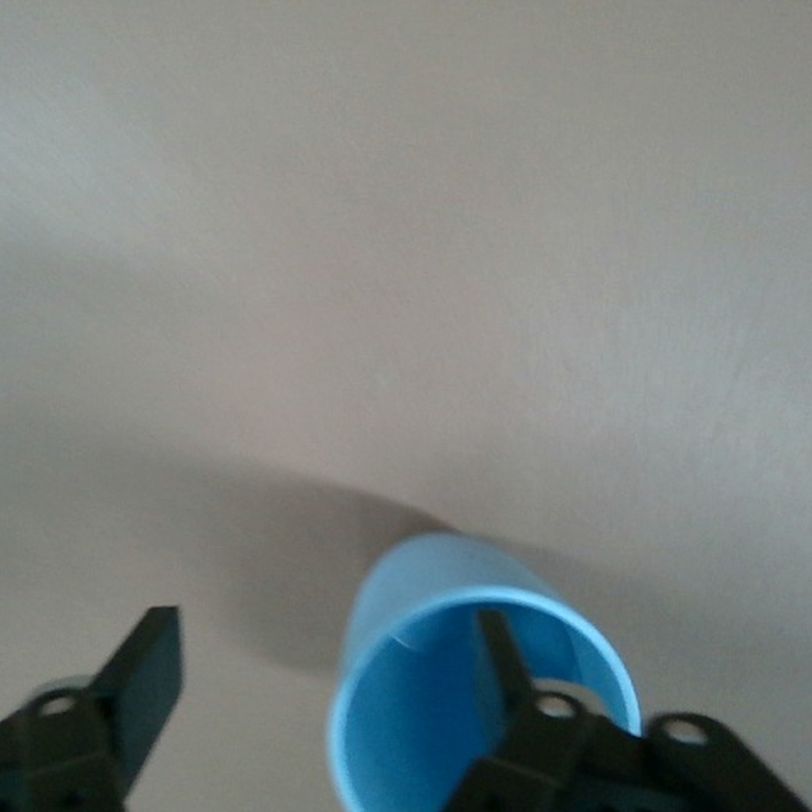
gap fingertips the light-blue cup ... 5.2 cm
